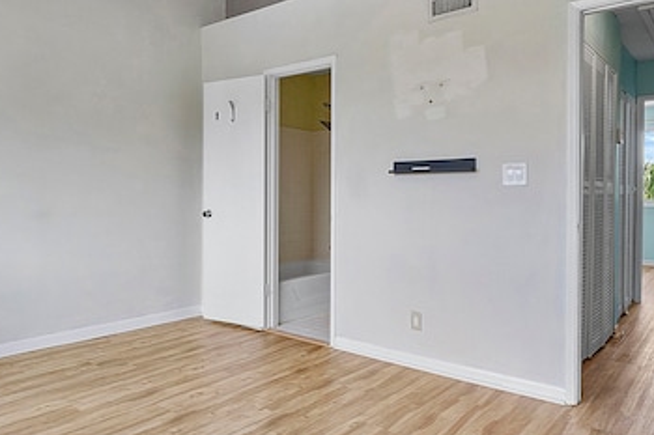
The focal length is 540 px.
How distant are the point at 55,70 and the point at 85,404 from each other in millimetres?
2352

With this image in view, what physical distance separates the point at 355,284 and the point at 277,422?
129 centimetres

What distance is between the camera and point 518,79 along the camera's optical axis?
9.83ft

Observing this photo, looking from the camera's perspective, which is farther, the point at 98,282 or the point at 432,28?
the point at 98,282

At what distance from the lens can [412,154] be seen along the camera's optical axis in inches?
134

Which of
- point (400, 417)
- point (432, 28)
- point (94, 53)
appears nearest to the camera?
point (400, 417)

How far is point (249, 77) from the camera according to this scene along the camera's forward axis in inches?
166

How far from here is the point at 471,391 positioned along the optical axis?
10.2ft

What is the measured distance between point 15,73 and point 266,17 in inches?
73.2

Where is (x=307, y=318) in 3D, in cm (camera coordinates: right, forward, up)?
(-19, 463, -85)

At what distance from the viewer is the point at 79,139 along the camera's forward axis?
12.6 ft

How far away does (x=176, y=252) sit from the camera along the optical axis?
4.48 metres

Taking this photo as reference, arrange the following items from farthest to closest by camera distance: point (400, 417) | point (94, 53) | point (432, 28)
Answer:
point (94, 53), point (432, 28), point (400, 417)

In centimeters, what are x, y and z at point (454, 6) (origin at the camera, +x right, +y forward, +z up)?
(72, 319, 122)

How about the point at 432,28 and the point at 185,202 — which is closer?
the point at 432,28

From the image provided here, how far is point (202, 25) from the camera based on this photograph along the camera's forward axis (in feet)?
15.1

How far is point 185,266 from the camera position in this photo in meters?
4.55

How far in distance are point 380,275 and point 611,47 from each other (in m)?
2.65

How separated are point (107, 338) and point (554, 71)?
11.3ft

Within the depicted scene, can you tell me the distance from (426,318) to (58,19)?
3269 mm

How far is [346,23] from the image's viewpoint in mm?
3660

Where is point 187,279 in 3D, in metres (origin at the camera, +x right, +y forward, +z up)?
(-1.22, 4.58, -0.53)
